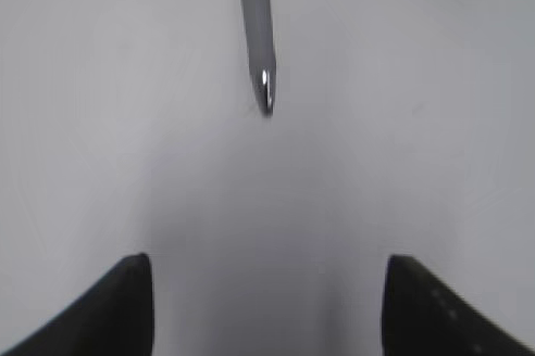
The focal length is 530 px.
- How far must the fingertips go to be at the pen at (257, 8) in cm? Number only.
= 12.9
